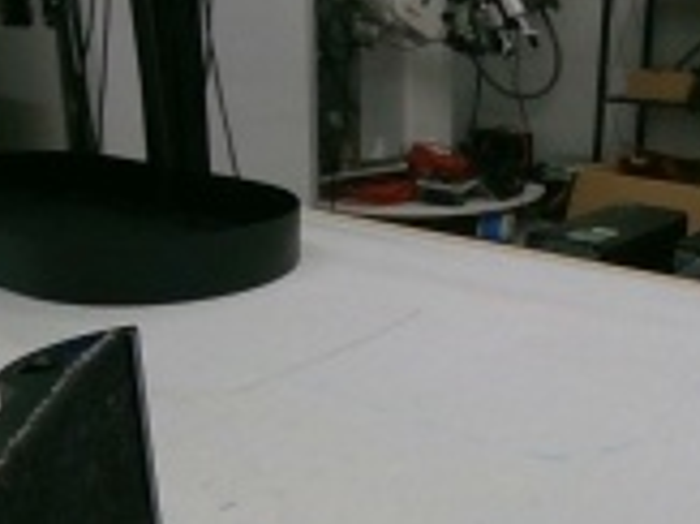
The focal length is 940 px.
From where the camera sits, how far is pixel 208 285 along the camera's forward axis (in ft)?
1.44

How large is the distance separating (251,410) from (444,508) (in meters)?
0.09

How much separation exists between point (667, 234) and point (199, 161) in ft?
2.02

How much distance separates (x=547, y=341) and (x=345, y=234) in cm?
20.4

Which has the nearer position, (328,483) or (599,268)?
(328,483)

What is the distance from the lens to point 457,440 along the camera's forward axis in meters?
0.29

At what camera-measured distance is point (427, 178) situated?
2.97m

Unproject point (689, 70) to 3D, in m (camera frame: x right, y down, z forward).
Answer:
(1.101, -0.618, 2.990)

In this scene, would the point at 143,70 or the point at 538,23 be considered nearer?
the point at 143,70

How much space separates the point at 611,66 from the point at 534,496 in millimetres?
3277

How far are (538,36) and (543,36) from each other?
0.01 metres

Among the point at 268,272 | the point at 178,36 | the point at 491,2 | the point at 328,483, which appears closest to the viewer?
the point at 328,483

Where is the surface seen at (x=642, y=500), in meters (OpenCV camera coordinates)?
(0.083, 0.068, 0.255)

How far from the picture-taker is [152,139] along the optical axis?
60.6 cm

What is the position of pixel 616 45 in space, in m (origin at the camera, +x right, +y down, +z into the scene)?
(0.946, -0.765, 3.298)

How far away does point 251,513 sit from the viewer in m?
0.26

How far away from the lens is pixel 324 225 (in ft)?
1.91

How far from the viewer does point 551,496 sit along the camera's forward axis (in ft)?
0.85

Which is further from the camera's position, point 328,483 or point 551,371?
point 551,371

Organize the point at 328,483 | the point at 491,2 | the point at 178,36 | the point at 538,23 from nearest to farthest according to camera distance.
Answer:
the point at 328,483 → the point at 178,36 → the point at 491,2 → the point at 538,23

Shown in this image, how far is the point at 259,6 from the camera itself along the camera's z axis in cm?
186.8

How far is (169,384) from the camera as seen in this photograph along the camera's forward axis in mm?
344

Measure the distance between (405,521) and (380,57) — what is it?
2.64 metres
